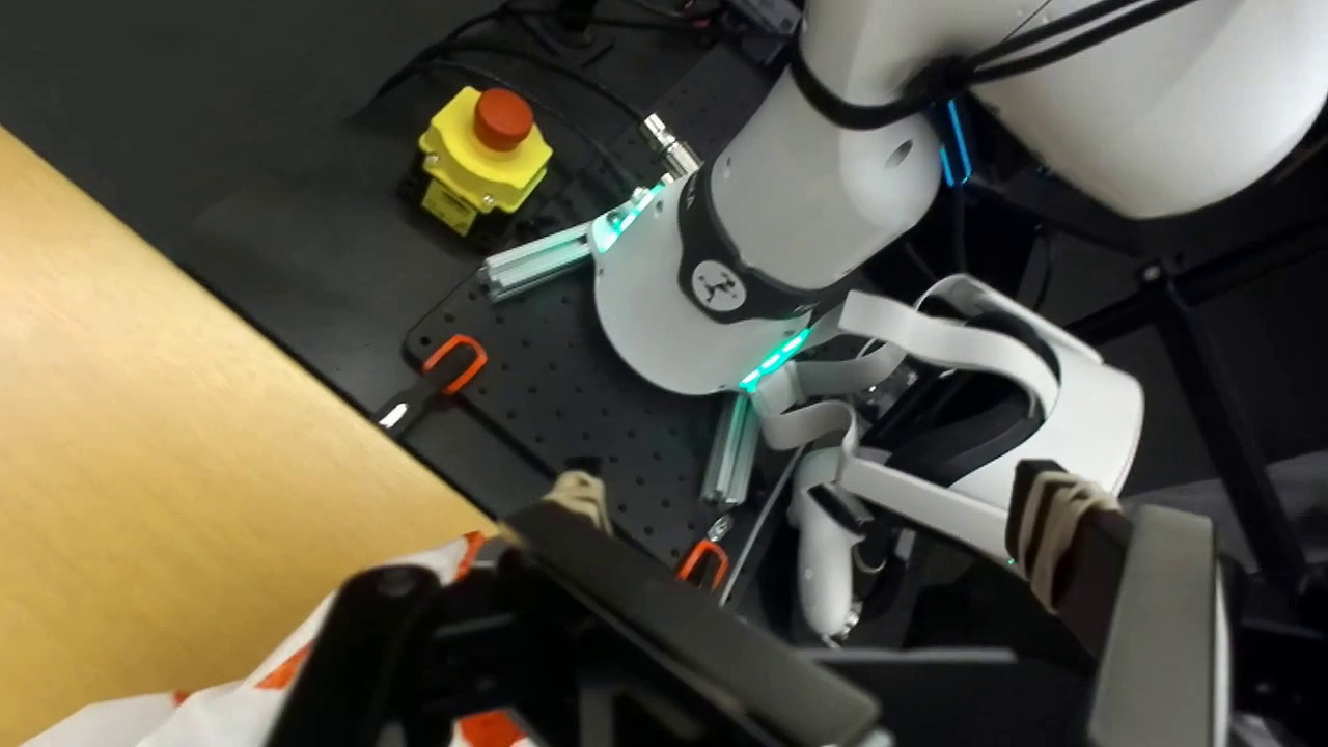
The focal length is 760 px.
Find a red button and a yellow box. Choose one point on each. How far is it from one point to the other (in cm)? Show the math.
Red button: pixel (504, 118), depth ≈ 50.0 cm
Yellow box: pixel (482, 166), depth ≈ 50.6 cm
Gap across the image ≈ 3.4 cm
Depth gap = 50.6 − 50.0 = 0.6 cm
Distance = √(gap across the image² + depth gap²) = √(3.4² + 0.6²) = 3.5 cm
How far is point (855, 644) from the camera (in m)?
0.582
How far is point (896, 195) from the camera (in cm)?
39.6
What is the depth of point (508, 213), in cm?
54.6
